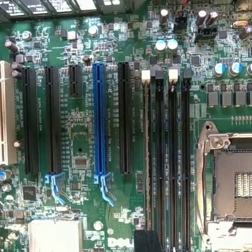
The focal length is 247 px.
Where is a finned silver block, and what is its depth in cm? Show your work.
Pixel: (54, 243)
Edge pixels: (29, 246), (82, 244)
Span in the image = sqrt((82 - 29)**2 + (246 - 244)**2) = 53 px
True span ~ 4.6 cm
Distance from the camera = focal length * true span / span in the image = 247 * 4.6 / 53 = 21.4 cm
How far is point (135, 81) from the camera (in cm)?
20.4
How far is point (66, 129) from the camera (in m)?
0.21
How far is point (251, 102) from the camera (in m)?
0.19
